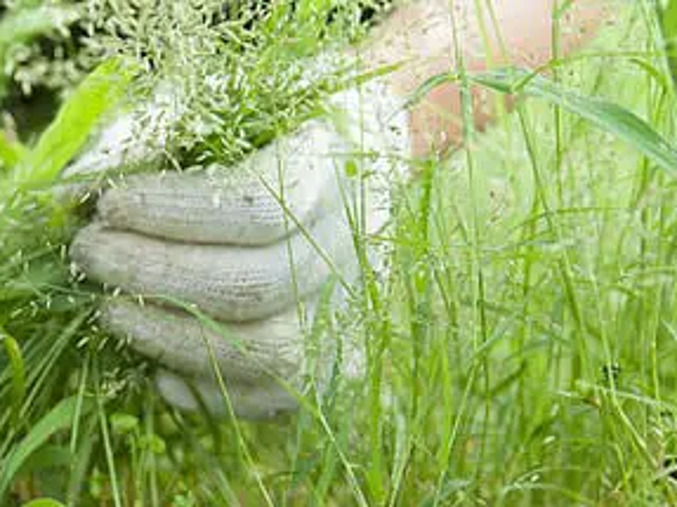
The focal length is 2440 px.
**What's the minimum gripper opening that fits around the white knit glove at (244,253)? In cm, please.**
11.5 centimeters or so.

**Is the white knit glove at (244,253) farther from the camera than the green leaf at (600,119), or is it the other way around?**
The white knit glove is farther.

